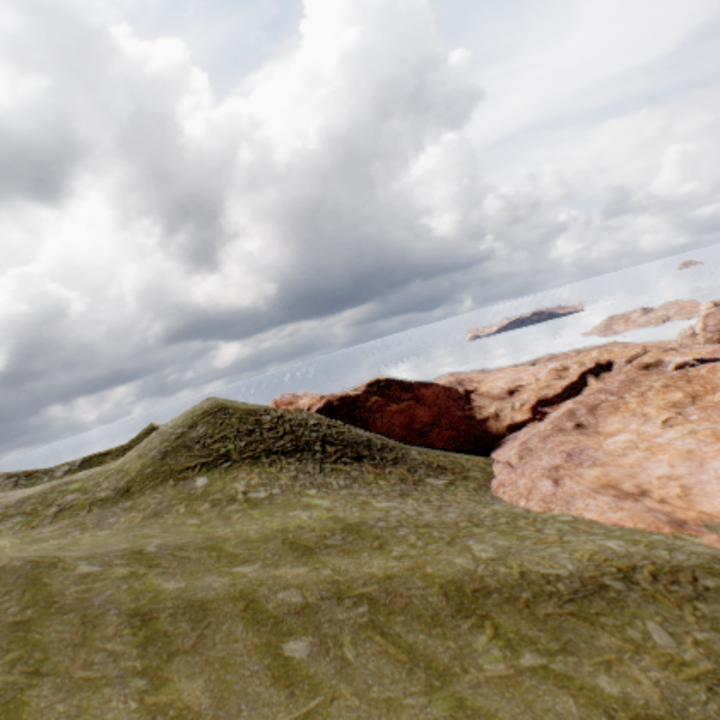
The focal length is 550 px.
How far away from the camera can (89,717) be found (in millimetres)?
12032

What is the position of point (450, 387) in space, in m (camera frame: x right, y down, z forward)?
(10.05, 3.05, 65.80)

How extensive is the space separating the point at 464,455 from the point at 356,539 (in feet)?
86.2

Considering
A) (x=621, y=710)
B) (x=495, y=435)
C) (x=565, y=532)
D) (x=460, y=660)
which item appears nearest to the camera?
(x=621, y=710)

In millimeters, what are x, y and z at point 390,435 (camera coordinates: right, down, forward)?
(2547, 7075, 53696)

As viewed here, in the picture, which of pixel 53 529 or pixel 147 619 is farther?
pixel 53 529

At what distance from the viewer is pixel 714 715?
13.7m

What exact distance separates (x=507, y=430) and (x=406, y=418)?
11.8 m

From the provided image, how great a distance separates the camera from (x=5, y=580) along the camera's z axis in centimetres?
1749

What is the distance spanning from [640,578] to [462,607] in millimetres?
6819

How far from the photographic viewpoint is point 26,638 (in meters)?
14.7

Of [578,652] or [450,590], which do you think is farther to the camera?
[450,590]

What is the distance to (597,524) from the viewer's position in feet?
90.1

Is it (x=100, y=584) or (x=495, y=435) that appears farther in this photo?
(x=495, y=435)

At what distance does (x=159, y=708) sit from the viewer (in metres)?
12.5

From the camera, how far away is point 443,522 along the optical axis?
28052 millimetres

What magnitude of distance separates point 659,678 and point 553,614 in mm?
3335

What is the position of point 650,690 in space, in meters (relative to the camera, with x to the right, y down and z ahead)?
(6.65, 7.66, 14.47)

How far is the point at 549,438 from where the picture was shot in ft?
146

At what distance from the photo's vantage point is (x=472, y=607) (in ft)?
59.1

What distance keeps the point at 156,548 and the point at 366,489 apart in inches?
588

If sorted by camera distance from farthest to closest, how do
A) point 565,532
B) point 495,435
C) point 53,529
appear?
1. point 495,435
2. point 53,529
3. point 565,532

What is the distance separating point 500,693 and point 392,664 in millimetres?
2652
